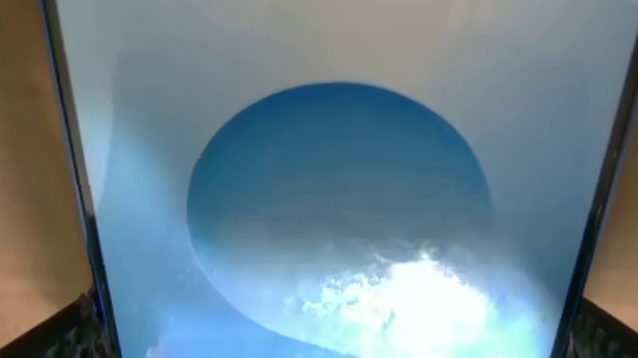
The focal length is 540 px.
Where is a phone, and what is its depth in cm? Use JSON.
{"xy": [353, 12], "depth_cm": 6.6}
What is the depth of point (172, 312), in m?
0.087
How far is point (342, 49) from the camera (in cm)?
6.8
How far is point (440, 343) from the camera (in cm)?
8.7
